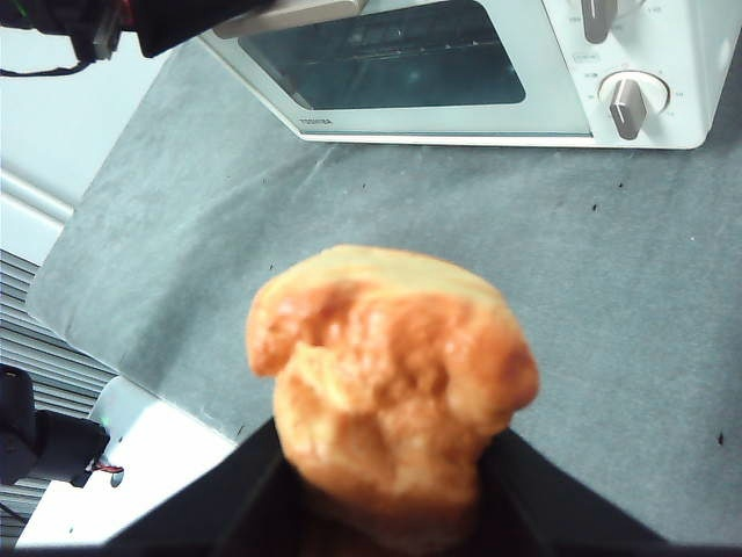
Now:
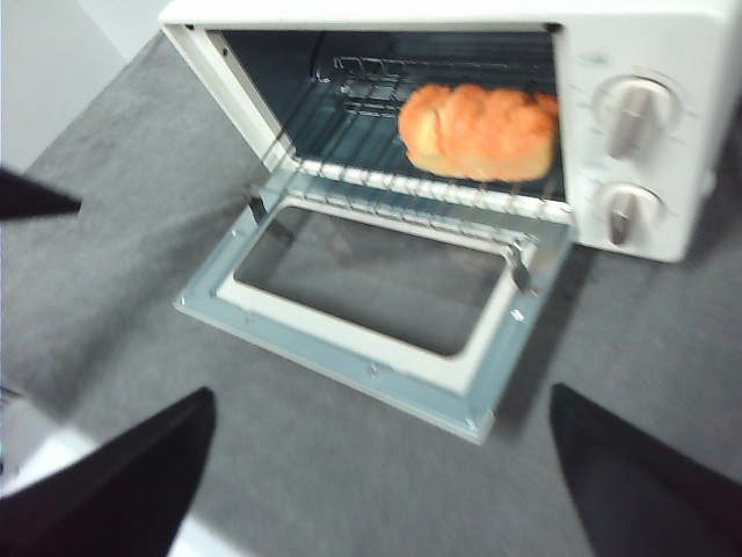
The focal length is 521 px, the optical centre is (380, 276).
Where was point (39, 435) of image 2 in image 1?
[137, 406]
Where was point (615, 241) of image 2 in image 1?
[626, 137]
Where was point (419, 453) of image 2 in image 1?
hidden
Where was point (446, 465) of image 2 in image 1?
hidden
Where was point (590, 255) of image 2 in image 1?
[616, 158]
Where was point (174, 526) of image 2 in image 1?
on the gripper
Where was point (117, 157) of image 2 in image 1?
[168, 148]
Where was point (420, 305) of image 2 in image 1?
[447, 240]
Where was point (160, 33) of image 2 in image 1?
hidden
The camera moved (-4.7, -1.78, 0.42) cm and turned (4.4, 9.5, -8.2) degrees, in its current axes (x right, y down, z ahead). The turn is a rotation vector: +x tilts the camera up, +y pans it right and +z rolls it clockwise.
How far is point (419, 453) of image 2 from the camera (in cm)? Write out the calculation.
Match in image 1: hidden, so can't triangulate
Depth by eye ~ 35.4 cm
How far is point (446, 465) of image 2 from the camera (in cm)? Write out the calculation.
Match in image 1: hidden, so can't triangulate
Depth by eye ~ 34.3 cm
